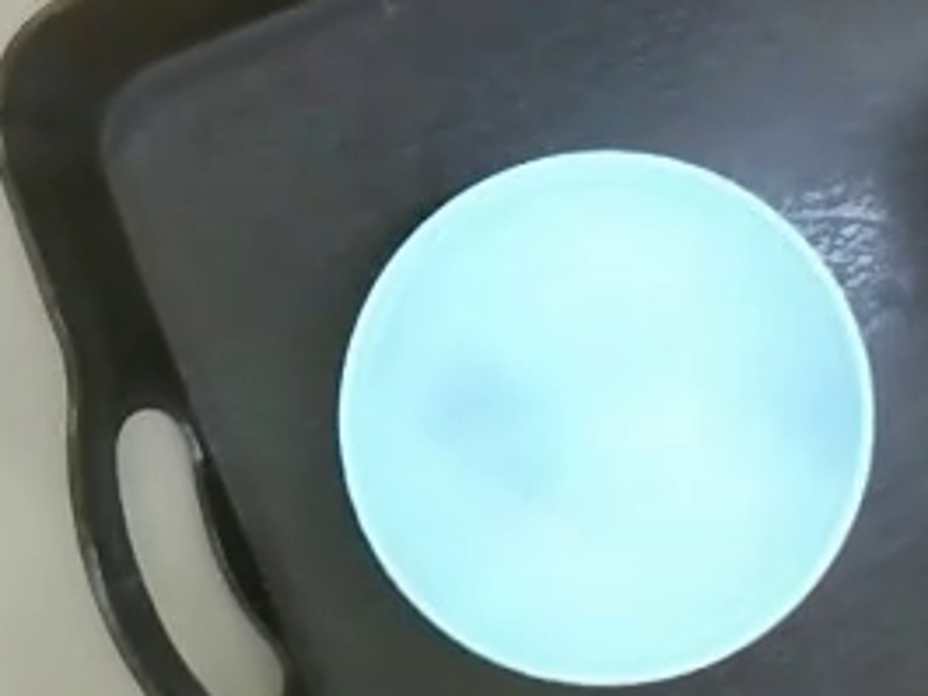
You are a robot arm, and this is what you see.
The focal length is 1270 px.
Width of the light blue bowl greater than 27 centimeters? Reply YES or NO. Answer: NO
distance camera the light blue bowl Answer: Roughly 31.0 centimeters.
